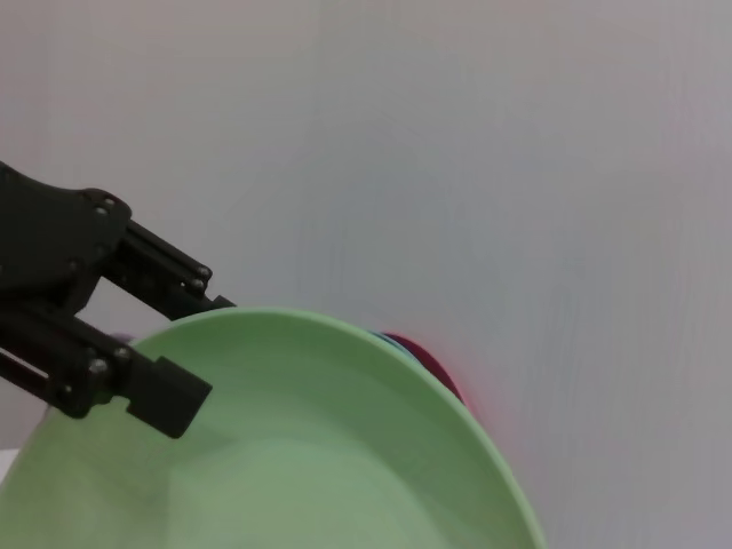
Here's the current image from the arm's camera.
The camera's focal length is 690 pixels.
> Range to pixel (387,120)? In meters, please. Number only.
0.530
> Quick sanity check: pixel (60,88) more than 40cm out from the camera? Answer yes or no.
Yes.
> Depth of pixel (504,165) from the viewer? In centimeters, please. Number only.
48.0
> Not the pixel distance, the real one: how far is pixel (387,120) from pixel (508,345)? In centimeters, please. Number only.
19.4
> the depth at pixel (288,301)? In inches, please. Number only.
22.4
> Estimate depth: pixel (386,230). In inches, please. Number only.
20.8
